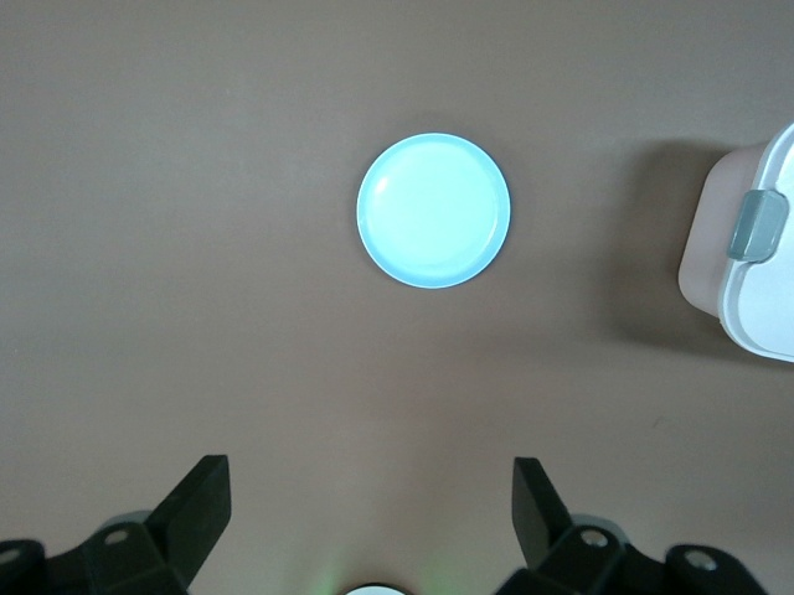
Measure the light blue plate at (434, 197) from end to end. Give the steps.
True size ≈ 18.6 cm
Edge pixels: (433, 133), (433, 288)
Size in pixels = 288 − 133 = 155 px
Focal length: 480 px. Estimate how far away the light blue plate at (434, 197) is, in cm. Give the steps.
Distance = focal length × true size ÷ size in pixels = 480 × 18.6 ÷ 155 = 57.6 cm
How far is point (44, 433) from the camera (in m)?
0.68
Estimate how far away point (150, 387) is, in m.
0.66
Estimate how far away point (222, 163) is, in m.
0.60
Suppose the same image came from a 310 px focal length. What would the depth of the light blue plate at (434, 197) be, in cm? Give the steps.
Distance = focal length × true size ÷ size in pixels = 310 × 18.6 ÷ 155 = 37.2 cm
